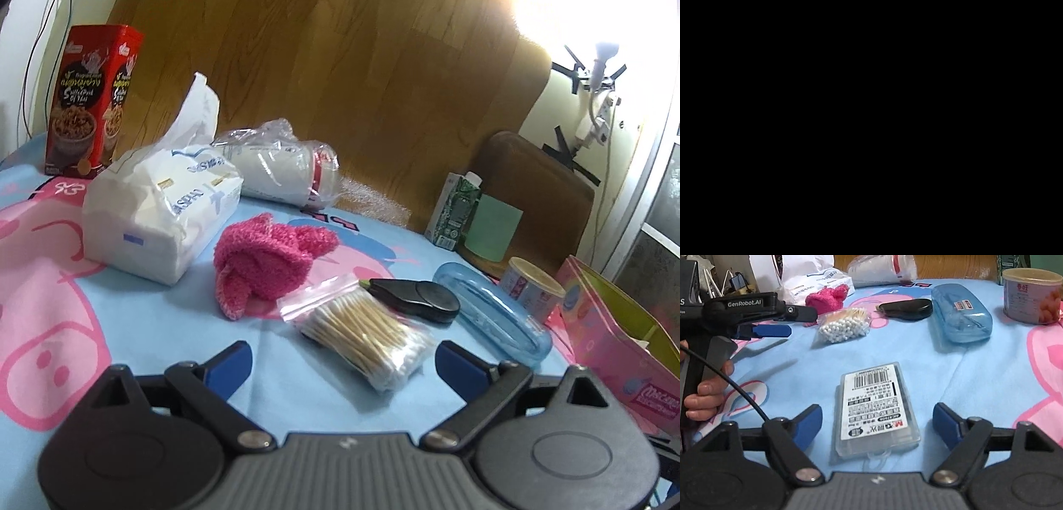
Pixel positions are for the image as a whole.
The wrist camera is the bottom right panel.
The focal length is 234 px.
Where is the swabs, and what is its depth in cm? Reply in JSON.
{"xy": [845, 327], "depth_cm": 29.0}
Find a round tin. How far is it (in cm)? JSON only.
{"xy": [1031, 296], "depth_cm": 22.1}
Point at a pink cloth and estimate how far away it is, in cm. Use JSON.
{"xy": [828, 299], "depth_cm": 35.8}
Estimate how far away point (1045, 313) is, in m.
0.220
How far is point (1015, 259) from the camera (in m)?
0.371
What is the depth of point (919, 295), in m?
0.403
